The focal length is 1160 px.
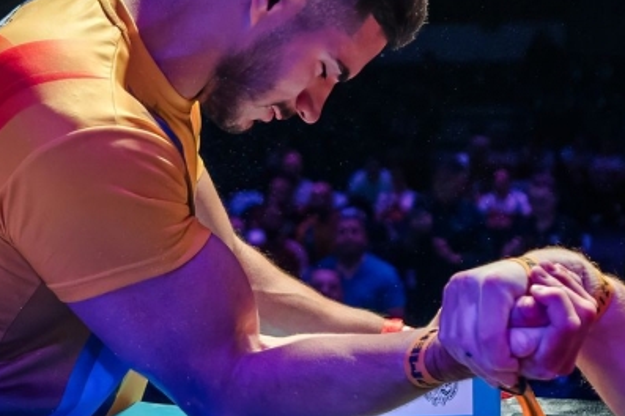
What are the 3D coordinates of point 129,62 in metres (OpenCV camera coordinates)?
(-0.22, -0.18, 1.41)

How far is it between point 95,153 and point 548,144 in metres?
4.03

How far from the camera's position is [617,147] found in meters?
4.97

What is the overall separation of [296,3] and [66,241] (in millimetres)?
466

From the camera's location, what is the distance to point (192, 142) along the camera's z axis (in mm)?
1582

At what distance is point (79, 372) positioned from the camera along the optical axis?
133 cm

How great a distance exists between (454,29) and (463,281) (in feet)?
13.1

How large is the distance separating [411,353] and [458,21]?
4017 millimetres

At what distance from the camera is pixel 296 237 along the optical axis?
497cm

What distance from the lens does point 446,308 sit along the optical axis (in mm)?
1196

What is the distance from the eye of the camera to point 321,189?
199 inches

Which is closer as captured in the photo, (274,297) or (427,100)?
(274,297)

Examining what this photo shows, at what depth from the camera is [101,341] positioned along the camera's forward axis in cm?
133

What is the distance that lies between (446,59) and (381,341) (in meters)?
3.82

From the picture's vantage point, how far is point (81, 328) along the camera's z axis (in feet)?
4.44

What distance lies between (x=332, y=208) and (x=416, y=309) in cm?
56

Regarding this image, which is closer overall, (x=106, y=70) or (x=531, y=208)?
(x=106, y=70)

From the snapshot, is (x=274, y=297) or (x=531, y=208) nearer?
(x=274, y=297)

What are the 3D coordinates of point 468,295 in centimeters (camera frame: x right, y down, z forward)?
(16, 9, 119)

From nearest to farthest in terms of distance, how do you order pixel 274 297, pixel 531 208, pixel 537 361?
pixel 537 361 < pixel 274 297 < pixel 531 208

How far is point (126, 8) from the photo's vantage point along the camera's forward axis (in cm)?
148

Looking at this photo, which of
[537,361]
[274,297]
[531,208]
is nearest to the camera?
[537,361]

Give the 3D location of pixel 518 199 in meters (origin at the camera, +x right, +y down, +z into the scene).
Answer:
(0.88, -0.04, 4.90)
